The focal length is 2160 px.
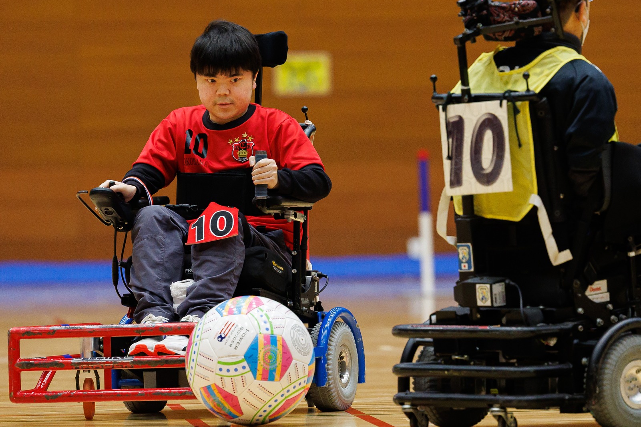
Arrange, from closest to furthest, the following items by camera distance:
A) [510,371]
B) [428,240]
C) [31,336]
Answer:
[510,371] < [31,336] < [428,240]

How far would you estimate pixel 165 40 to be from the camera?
27342mm

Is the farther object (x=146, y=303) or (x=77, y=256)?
(x=77, y=256)

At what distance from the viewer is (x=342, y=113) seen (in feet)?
90.6

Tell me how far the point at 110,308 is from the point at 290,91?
10.00 m

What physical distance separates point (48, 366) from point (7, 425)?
237 mm

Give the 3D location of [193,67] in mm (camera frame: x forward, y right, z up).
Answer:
(8043, -473, 545)

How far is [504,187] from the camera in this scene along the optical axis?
6346mm

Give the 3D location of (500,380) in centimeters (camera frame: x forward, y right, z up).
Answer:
(636, 53, -49)

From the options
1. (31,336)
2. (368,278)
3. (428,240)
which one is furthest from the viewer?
(368,278)

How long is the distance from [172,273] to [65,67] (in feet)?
65.2

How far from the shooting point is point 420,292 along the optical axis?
2045 cm

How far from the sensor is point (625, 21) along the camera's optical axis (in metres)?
27.6

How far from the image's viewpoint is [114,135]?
27236mm

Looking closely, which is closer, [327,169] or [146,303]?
[146,303]

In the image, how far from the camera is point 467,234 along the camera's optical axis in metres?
6.69

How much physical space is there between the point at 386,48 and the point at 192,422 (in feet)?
67.8

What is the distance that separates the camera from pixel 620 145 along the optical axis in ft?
20.7

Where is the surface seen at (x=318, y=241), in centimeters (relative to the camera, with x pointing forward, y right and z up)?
(2762, -2, -36)

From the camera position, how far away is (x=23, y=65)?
27256 mm

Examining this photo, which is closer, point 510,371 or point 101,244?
point 510,371

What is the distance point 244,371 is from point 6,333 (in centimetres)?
815

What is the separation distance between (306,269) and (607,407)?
7.79ft
